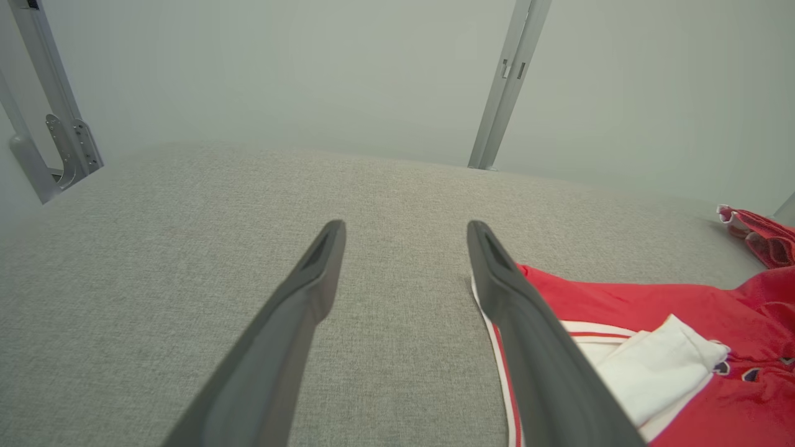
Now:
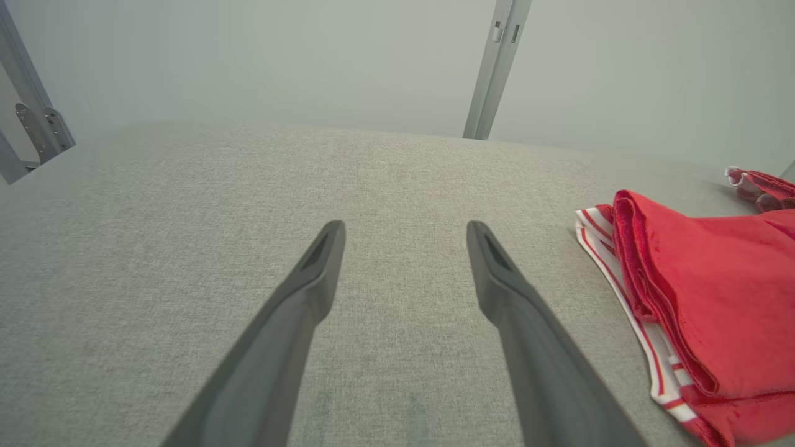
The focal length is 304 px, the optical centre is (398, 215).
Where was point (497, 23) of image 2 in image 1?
[504, 61]
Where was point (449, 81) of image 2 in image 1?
[458, 111]
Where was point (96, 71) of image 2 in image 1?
[127, 88]
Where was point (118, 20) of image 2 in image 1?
[152, 44]
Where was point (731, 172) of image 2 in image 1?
[723, 210]
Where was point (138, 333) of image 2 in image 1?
[185, 341]
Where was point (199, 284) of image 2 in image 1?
[237, 299]
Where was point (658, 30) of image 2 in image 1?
[656, 71]
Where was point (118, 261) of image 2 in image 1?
[164, 275]
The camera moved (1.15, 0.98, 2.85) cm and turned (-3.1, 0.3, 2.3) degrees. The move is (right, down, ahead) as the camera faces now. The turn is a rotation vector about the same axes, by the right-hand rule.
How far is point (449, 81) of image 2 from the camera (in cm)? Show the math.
In image 1: (458, 111)
Lens distortion: small
Corrected for the turn = (458, 111) rotated by (3.1, -0.3, -2.3) degrees = (453, 90)
Parallax in y = 90 - 81 = 9 px, too small to triangulate
Depth by eye ~ 64.1 cm
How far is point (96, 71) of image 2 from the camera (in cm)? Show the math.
In image 1: (127, 88)
Lens distortion: too large to triangulate
Depth by eye ~ 54.4 cm
